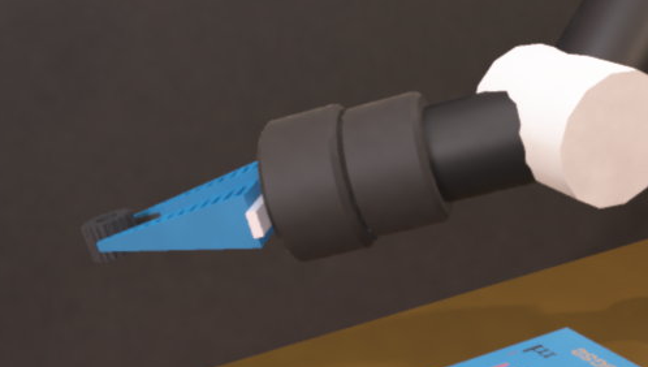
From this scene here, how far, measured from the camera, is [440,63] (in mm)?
926

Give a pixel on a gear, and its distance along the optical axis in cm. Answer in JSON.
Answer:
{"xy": [107, 231], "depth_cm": 57.3}

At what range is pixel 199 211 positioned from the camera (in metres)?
0.53

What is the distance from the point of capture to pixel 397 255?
96.1 centimetres

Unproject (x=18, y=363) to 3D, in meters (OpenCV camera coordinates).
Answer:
(-0.241, 0.142, 0.788)

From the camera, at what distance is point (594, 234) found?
3.605 feet

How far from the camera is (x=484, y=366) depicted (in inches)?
13.69

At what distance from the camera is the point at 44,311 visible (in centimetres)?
78.8

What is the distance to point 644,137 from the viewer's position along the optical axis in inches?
19.27

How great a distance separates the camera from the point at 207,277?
85.7 centimetres
